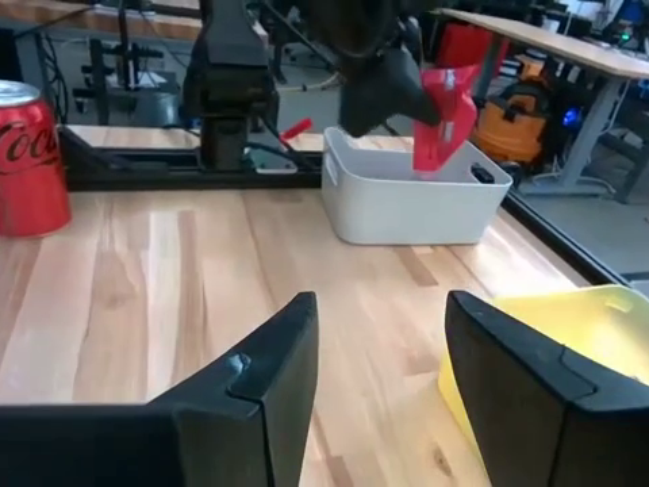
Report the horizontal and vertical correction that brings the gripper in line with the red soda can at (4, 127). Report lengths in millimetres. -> 273 millimetres left, 20 millimetres up
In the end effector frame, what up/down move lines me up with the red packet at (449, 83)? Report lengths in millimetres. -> 50 millimetres up
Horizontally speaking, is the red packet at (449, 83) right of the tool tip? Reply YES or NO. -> YES
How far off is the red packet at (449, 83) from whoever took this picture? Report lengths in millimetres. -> 378 millimetres
